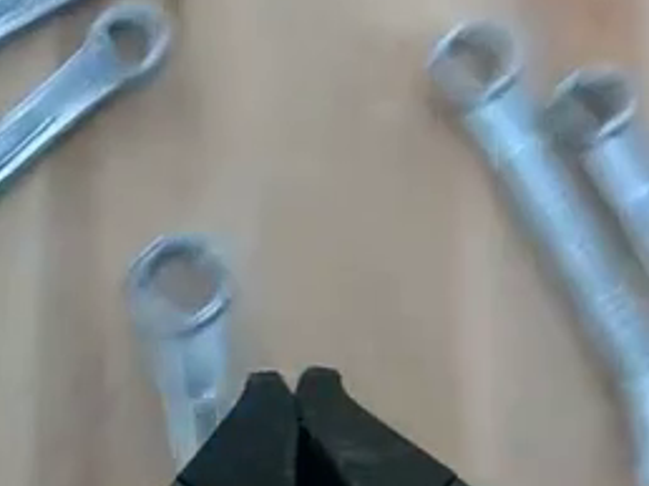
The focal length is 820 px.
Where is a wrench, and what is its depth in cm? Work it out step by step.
Location: (189, 328)
Opposite edges: (146, 356), (229, 337)
Apparent size = √((229 - 146)² + (356 - 337)²) = 85 px
Actual size ≈ 1.7 cm
Depth = focal length × actual size / apparent size = 820 × 1.7 / 85 = 16.4 cm
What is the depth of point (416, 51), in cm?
17.6
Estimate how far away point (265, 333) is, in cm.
16.5
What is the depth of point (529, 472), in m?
0.164
